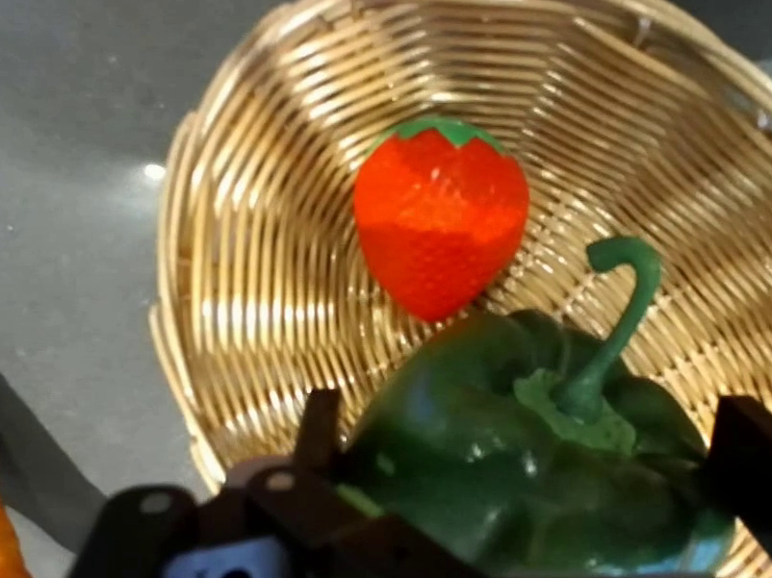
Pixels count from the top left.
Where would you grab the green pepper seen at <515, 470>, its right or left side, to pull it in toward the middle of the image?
Left
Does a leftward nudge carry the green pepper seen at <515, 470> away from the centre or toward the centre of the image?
Toward the centre
